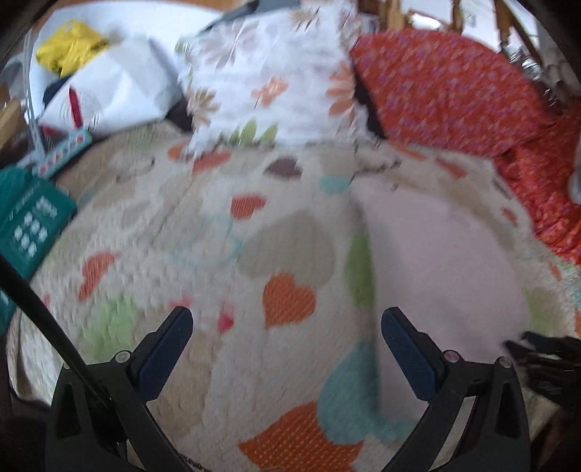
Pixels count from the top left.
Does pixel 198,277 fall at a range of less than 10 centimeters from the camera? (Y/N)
N

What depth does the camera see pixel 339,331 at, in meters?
about 0.19 meters

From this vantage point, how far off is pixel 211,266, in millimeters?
about 253 millimeters

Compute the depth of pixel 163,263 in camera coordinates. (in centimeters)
about 25 centimeters

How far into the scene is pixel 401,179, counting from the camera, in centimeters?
about 37 centimeters

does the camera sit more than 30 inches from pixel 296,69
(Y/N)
N

